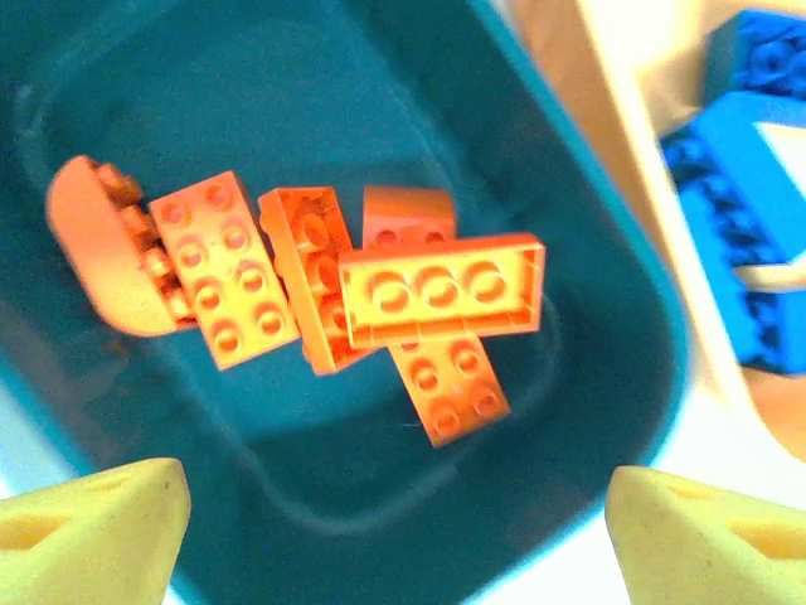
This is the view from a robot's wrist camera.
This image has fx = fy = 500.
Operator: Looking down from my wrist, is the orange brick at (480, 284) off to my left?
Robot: no
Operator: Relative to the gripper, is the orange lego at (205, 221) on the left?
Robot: yes
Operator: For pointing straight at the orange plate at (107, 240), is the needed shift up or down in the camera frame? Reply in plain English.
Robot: Per the wrist feed, pointing the jaws at the orange plate at (107, 240) needs a move up.
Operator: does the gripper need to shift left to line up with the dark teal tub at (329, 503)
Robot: yes
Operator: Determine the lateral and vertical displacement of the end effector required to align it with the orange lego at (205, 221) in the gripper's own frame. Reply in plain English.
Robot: Aligning the claw with the orange lego at (205, 221) in the gripper's frame takes 6.7 cm to the left and 2.3 cm up.
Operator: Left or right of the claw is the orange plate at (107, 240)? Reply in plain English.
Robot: Aligning the TCP with the orange plate at (107, 240) requires a shift to the left.
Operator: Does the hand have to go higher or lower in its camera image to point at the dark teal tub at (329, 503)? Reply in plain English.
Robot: In this camera frame, the fingers aim at the dark teal tub at (329, 503) once they move down.
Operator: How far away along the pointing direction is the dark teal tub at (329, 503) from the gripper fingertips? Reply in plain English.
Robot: Along the gripper's pointing direction, the dark teal tub at (329, 503) lies ahead of the fingertips by 7.3 cm.
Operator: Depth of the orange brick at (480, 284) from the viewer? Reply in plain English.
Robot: In this image, the depth of the orange brick at (480, 284) is roughly 16.5 cm.
